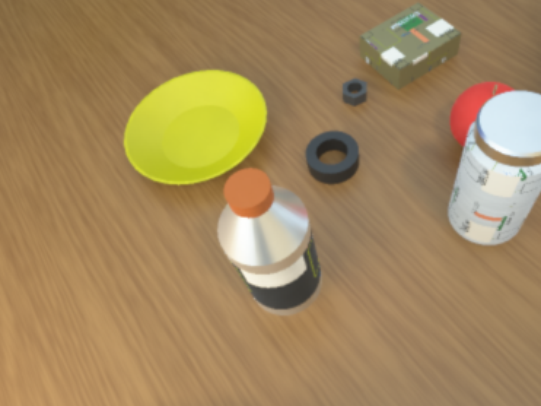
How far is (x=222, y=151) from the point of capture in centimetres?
51.0

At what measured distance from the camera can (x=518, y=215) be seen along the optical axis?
1.162ft

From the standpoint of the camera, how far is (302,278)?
0.353 meters

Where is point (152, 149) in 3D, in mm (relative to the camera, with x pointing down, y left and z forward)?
(-57, 130, 524)

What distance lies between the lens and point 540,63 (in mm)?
496

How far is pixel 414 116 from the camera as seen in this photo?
49.0 cm

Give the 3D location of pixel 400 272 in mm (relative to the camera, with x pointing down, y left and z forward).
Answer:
(62, -114, 402)

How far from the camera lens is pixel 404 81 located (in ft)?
1.664

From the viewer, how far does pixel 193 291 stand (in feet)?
1.415

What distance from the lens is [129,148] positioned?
0.512 meters

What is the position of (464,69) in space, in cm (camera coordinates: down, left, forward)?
(-14.6, -21.4, 51.2)

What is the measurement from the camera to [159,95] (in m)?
0.551
